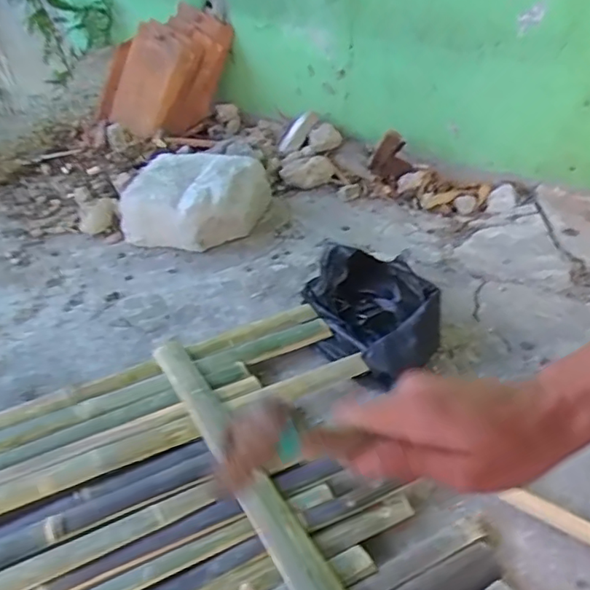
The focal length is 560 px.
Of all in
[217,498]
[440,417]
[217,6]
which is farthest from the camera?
[217,6]

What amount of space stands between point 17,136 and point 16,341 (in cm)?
83.1

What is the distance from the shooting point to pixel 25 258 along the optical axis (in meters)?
1.09

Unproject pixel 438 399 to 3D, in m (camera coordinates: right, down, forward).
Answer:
(0.086, 0.063, 0.335)

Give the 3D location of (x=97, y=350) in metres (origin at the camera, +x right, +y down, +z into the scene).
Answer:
(-0.289, 0.081, 0.816)

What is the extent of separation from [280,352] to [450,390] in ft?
1.32

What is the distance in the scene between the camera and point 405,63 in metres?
1.04

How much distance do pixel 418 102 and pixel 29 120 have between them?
42.85 inches

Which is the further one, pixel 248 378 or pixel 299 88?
pixel 299 88

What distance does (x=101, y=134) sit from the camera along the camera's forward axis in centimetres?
148.4

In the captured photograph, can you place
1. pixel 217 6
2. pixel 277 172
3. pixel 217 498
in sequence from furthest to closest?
pixel 217 6
pixel 277 172
pixel 217 498

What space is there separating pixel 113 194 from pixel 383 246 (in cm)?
61.8

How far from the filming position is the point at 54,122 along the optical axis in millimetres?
1557

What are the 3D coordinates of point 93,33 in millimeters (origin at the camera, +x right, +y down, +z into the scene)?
(-712, -923, 1975)

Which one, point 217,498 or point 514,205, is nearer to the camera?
point 217,498

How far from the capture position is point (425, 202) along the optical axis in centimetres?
106.7

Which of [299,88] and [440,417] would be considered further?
[299,88]

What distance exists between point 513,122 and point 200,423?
2.460 feet

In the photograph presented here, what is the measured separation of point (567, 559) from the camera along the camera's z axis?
0.48 metres

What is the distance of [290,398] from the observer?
65.3 centimetres

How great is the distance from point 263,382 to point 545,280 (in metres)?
0.43

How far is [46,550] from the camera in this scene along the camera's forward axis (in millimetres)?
498

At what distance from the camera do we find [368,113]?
115.2 cm
